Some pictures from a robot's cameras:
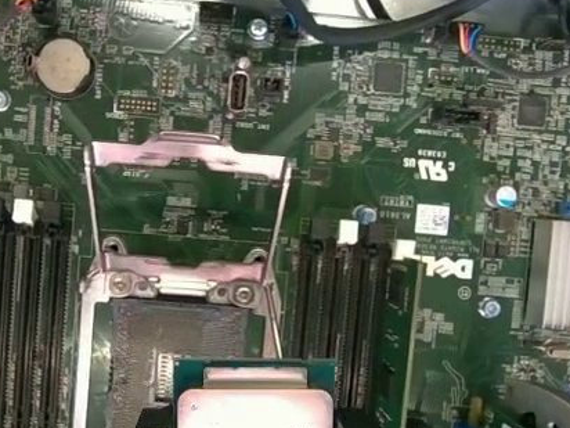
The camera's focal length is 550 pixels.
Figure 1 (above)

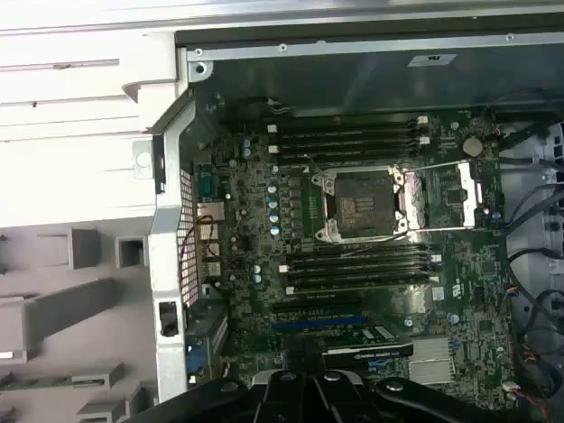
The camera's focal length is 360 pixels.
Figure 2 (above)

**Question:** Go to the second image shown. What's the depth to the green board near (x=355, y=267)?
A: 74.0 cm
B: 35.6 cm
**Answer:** B

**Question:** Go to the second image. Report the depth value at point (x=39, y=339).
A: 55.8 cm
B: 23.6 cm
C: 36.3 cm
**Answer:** B

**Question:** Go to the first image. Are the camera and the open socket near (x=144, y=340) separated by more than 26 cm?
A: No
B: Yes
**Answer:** A

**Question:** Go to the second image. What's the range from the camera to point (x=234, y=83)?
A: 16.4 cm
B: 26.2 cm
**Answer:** B

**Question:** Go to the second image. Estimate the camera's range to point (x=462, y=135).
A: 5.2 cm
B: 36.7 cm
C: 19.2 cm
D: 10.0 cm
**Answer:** B

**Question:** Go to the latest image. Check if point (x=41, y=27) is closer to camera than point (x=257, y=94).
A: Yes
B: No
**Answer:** B

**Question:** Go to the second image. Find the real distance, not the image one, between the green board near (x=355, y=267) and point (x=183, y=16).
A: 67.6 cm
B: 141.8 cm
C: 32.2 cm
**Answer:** C

